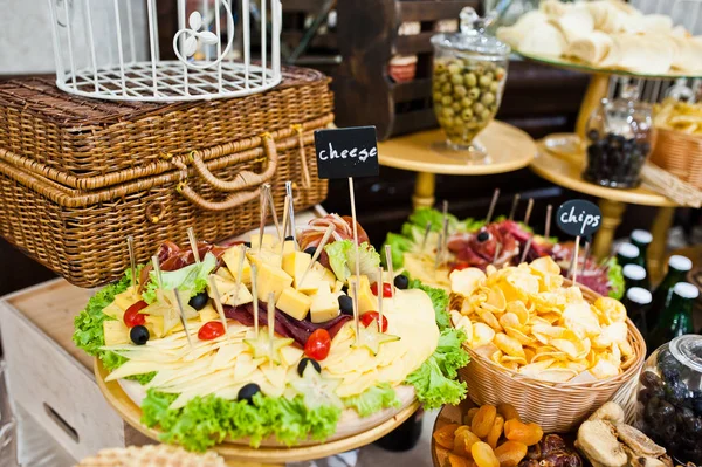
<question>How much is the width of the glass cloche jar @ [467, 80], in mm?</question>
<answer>~119 mm.</answer>
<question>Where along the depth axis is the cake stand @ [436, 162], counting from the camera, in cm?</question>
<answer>~158.0 cm.</answer>
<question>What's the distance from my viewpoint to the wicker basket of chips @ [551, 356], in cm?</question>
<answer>~129.2 cm.</answer>
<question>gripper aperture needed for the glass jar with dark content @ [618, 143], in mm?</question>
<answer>~116 mm.</answer>
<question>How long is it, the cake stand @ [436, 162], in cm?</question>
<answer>~27.3 cm.</answer>
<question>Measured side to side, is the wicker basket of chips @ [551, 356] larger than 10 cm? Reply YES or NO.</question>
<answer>YES.</answer>
